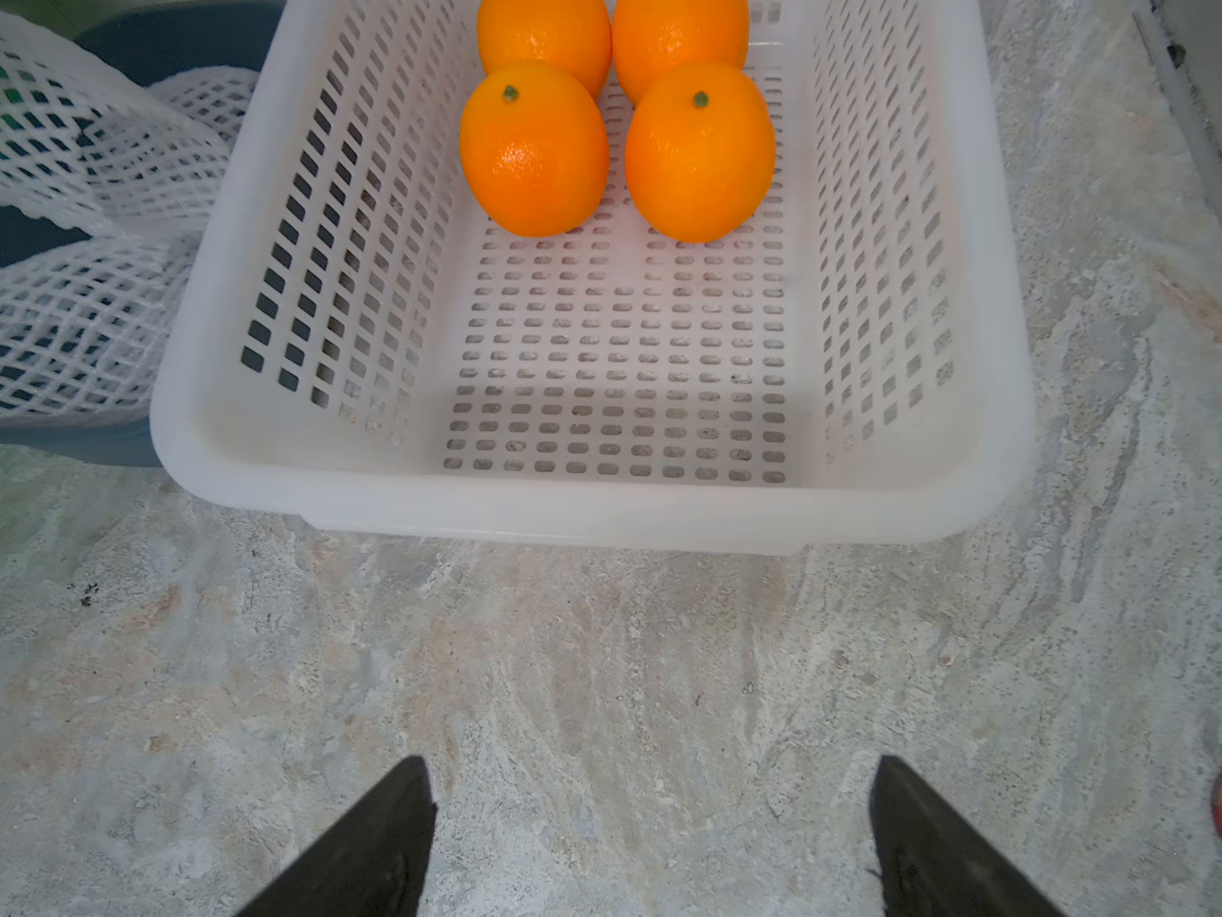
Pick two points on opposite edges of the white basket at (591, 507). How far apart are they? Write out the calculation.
Real size ≈ 26.8 cm
Edges: (189, 277), (1018, 277)
Apparent size = 1018 − 189 = 829 px
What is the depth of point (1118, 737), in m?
0.211
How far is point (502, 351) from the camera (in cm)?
27.6
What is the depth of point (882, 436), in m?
0.191
